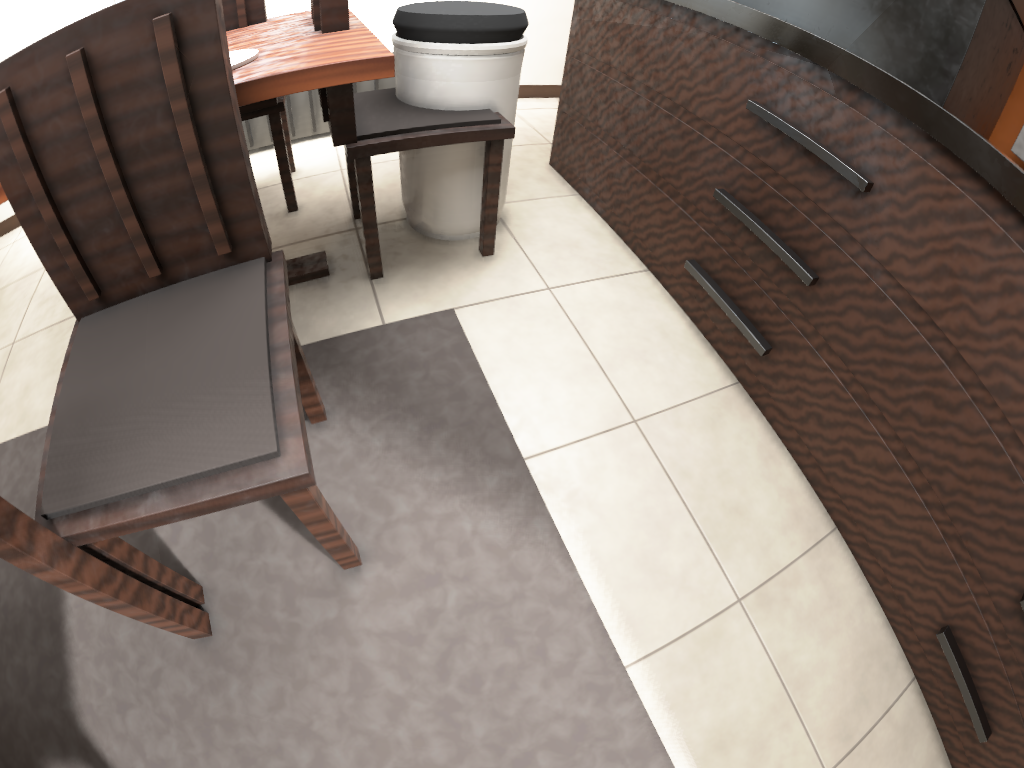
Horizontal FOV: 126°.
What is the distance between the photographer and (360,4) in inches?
66.68

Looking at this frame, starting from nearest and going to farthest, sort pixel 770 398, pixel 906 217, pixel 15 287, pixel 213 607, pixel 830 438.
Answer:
1. pixel 906 217
2. pixel 213 607
3. pixel 830 438
4. pixel 770 398
5. pixel 15 287

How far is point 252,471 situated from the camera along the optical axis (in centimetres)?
47.7

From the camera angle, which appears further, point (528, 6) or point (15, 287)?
point (528, 6)

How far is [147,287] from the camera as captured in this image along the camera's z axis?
1.994ft

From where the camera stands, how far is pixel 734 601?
0.85 meters

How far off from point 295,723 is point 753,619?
3.106 ft

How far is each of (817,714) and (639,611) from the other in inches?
20.26

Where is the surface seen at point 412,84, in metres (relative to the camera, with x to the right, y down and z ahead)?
(-0.271, -0.817, 1.075)

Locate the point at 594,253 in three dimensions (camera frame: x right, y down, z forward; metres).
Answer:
(0.279, -0.441, 1.522)

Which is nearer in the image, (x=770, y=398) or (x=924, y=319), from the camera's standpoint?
(x=924, y=319)

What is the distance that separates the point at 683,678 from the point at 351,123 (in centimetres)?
140.9

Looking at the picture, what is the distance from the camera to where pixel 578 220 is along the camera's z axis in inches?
64.59

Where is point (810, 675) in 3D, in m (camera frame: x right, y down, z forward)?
(0.660, 0.645, 0.743)

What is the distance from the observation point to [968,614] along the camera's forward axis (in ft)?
1.90

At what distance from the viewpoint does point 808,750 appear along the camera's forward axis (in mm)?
635

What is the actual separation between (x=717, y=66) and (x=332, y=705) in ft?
5.43

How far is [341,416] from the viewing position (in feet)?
3.43

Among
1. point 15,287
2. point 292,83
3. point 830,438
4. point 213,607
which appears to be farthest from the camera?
point 15,287

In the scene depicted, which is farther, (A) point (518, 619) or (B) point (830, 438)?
(B) point (830, 438)

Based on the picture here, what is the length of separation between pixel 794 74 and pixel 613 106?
73.7 centimetres

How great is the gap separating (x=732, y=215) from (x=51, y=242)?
145.5 cm

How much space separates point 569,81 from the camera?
154.2cm
